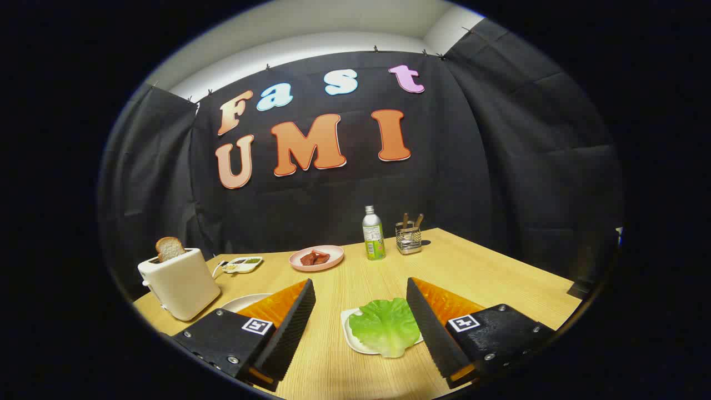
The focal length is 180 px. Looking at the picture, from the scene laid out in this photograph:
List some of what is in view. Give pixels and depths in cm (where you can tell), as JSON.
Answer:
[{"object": "small white tray", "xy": [348, 334], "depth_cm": 22.6}, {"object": "white toaster", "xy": [179, 282]}, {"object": "small sauce dish", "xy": [243, 264], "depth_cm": 55.1}, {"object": "green-labelled bottle", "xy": [374, 234], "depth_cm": 55.0}, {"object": "white plate", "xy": [244, 301], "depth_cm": 28.8}]

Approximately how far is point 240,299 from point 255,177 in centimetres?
75.5

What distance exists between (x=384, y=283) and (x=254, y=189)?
0.824 meters

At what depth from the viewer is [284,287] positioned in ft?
1.379

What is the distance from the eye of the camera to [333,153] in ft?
2.670

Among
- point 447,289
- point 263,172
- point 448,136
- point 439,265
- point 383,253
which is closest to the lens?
point 447,289

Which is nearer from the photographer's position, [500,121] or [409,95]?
[500,121]

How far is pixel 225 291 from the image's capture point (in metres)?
0.362

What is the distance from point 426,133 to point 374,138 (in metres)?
0.266

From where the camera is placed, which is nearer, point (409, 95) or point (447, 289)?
point (447, 289)

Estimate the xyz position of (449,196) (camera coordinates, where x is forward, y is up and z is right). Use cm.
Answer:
(79.9, 5.8, 42.6)

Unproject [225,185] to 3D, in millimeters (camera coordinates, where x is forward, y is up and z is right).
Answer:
(850, 149, -787)

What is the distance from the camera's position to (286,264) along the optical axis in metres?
0.601

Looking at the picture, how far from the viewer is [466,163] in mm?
756

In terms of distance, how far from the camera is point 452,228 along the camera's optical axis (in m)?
0.815

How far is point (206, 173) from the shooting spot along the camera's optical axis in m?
0.846

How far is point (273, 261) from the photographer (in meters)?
0.630

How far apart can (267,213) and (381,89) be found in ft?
3.149
